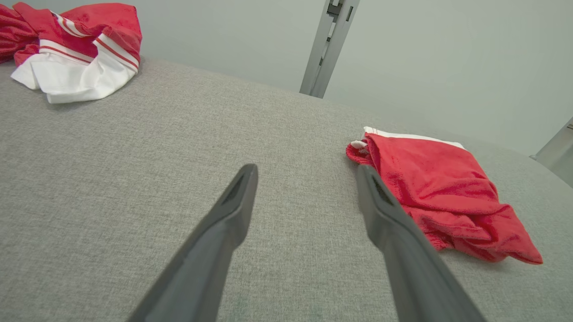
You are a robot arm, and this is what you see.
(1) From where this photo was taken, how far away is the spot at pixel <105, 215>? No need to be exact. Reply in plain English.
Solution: I'd say 18cm.
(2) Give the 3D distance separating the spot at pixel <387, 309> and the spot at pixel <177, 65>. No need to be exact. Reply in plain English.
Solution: My estimate is 42cm.
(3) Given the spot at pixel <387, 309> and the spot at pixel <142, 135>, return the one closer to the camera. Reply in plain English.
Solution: The spot at pixel <387, 309> is in front.
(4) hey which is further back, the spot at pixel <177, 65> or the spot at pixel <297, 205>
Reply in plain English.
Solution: I think the spot at pixel <177, 65>.
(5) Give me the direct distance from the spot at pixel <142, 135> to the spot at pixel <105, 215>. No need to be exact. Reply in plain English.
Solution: 9cm or so.
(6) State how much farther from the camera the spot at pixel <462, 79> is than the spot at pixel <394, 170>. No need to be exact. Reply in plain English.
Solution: The spot at pixel <462, 79> sits 52cm further back.
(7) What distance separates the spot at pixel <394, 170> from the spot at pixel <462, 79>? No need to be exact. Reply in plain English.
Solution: About 74cm, straight-line.
